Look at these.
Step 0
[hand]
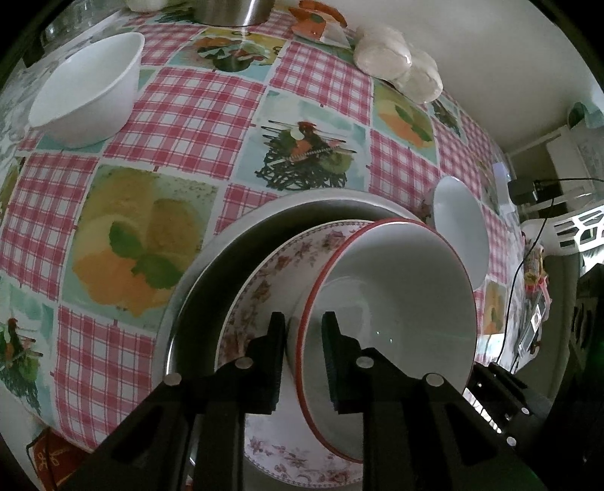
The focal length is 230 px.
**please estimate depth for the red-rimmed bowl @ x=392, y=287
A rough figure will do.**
Estimated at 0.14m.

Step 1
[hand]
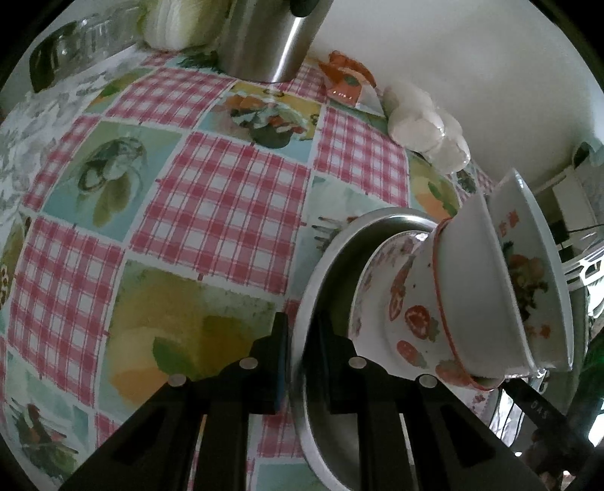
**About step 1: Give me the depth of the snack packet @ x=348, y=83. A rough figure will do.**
Roughly 0.23m.

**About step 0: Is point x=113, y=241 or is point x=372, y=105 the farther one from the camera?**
Farther: point x=372, y=105

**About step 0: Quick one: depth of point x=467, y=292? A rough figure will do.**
0.11m or so.

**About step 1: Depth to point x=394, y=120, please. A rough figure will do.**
I'd say 0.25m.

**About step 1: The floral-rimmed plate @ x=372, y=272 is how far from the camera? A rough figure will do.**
Roughly 0.14m.

